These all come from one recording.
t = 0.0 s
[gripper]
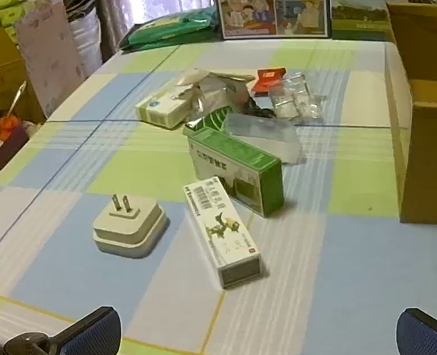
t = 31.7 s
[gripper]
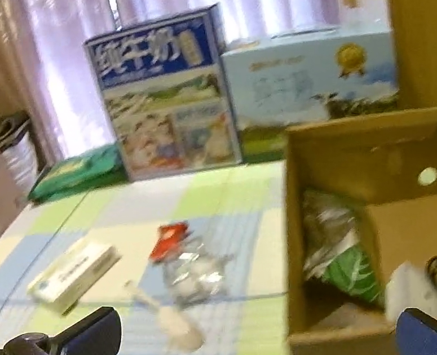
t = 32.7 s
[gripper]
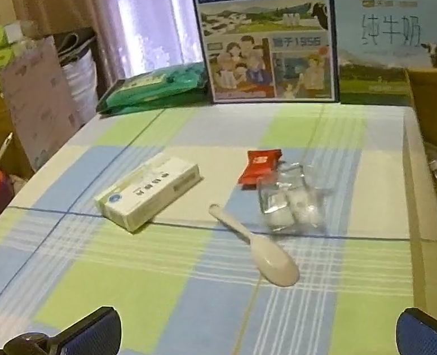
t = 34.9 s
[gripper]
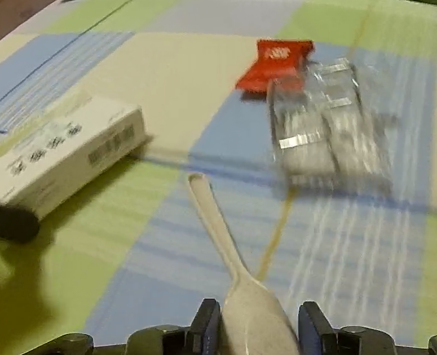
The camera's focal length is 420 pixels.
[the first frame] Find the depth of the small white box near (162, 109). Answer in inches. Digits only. 23.6
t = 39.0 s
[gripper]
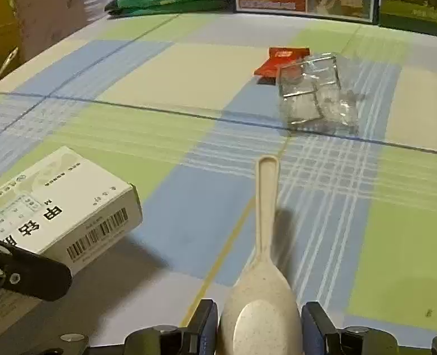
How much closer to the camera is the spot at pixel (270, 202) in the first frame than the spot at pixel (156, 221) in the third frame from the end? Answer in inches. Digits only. 3.3
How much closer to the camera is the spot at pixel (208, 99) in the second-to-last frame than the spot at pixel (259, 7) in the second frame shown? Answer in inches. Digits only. 46.7
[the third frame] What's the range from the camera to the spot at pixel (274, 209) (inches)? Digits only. 17.2
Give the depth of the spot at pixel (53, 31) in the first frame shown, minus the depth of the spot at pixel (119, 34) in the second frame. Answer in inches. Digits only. 31.5
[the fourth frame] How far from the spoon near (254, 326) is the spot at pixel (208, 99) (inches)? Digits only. 8.0
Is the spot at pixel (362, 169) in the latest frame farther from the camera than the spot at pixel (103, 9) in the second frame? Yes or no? No
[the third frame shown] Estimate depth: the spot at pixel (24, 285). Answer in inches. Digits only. 17.4
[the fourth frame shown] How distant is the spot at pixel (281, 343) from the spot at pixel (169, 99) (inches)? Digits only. 8.7
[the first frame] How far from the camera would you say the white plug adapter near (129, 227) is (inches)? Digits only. 15.7
